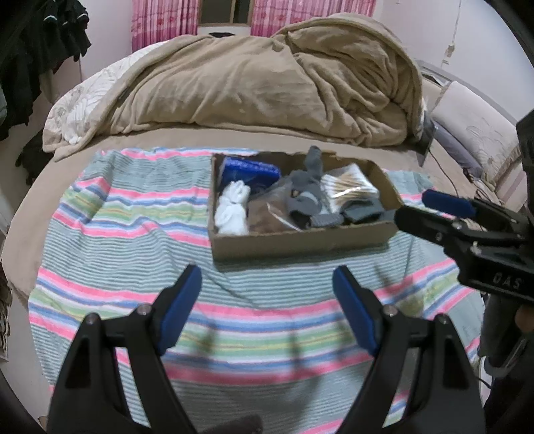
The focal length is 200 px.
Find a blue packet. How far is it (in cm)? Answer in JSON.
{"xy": [250, 170], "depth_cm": 24.9}
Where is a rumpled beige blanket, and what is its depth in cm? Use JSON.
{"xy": [260, 83], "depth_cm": 41.7}
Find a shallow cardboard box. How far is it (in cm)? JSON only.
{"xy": [300, 242], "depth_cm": 21.7}
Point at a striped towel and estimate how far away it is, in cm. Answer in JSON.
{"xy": [127, 214], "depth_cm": 26.9}
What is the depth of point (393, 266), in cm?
25.6
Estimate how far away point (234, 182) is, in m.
0.250
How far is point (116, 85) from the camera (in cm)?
36.6
